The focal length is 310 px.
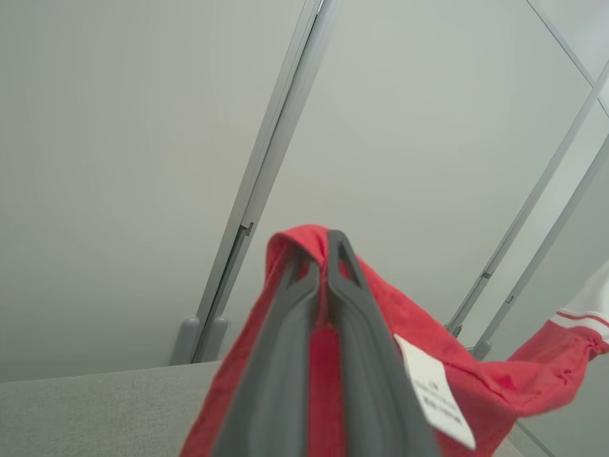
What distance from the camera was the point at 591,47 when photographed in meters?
0.890

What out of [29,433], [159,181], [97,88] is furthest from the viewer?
[159,181]

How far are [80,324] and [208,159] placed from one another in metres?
0.411

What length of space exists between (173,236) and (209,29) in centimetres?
38.5

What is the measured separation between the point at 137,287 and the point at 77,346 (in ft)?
0.562

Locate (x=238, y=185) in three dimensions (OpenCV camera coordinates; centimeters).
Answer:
(-13.5, -8.9, 65.3)

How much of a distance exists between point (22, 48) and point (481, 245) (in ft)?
4.258

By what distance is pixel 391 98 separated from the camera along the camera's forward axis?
70.8 cm

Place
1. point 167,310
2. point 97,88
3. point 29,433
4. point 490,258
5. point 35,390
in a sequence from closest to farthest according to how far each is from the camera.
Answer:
point 29,433, point 35,390, point 97,88, point 167,310, point 490,258

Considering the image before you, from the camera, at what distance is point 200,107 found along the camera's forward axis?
56.2cm

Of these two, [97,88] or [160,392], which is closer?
[160,392]

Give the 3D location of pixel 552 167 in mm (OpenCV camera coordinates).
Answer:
(911, -225, 1046)

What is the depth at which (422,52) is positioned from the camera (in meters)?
0.686

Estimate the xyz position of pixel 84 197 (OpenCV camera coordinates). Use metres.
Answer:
(-0.373, -0.053, 0.547)

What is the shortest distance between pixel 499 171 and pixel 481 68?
36.2 cm

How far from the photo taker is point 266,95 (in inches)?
23.62

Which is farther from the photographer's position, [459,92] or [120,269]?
[459,92]

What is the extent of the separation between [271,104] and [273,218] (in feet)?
0.810

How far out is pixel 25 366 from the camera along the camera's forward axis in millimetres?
622

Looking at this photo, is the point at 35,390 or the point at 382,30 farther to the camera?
the point at 382,30

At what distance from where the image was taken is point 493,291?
1.199 metres

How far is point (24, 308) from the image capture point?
1.906 feet

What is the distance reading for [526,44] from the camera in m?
0.788
